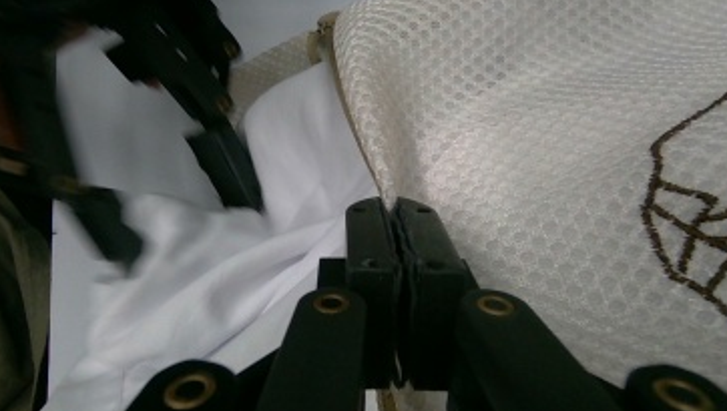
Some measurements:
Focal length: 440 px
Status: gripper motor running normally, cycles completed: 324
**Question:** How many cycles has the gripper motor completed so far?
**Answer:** 324 cycles

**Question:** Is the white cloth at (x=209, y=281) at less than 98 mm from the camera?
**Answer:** Nope

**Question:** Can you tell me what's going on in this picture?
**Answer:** Black robotic grippers are working around a pale mesh bag with brown stitching, next to some smooth white fabric.

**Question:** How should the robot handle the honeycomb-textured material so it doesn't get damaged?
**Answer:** Grip it gently by its edge and avoid snagging or tearing the mesh.

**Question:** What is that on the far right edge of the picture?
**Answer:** It's part of a design stitched in dark brown thread.

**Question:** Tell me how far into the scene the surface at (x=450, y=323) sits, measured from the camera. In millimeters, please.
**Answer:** 83 mm

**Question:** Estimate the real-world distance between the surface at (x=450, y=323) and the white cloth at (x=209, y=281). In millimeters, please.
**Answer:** 127 mm

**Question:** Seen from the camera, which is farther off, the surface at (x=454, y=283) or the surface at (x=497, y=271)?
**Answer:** The surface at (x=497, y=271)

